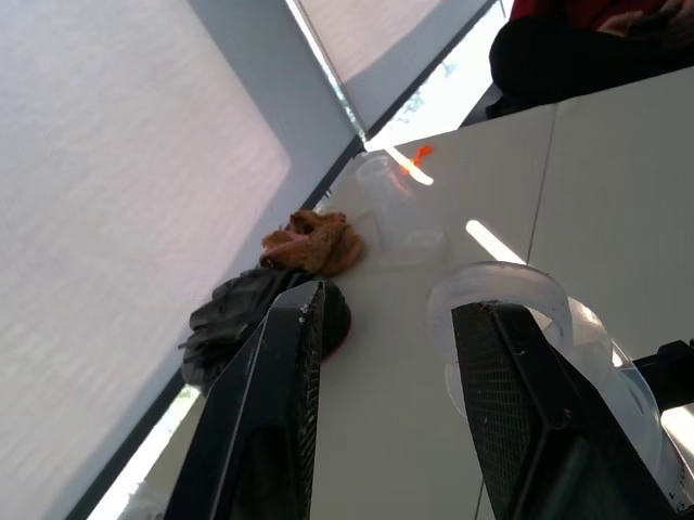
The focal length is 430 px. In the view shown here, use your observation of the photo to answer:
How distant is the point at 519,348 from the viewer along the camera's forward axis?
0.071 meters

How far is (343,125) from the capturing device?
45.66 inches

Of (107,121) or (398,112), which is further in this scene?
(398,112)

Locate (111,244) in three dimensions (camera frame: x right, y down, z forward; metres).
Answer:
(-0.381, -0.028, 0.688)

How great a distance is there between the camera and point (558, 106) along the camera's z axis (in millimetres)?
672

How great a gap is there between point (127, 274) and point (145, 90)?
32.4cm

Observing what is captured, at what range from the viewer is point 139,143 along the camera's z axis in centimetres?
73.1

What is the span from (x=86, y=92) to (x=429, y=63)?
3.559 ft

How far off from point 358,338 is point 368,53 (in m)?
0.983

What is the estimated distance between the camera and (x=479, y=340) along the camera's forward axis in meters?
0.083

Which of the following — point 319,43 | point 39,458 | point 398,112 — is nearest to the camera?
point 39,458

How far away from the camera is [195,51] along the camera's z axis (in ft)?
2.678

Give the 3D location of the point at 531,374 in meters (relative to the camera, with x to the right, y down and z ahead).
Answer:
(0.029, 0.018, 0.067)

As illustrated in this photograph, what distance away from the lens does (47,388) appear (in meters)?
0.607

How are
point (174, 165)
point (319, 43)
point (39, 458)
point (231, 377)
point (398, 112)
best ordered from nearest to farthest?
1. point (231, 377)
2. point (39, 458)
3. point (174, 165)
4. point (319, 43)
5. point (398, 112)

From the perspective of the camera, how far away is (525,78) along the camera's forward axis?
2.808 feet

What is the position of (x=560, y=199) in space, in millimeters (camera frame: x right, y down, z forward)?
(252, -73, 503)

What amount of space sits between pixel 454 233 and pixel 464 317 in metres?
0.481

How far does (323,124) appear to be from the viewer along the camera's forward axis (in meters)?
1.096

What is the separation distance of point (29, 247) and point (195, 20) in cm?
52.1

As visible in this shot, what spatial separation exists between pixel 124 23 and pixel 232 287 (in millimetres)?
511
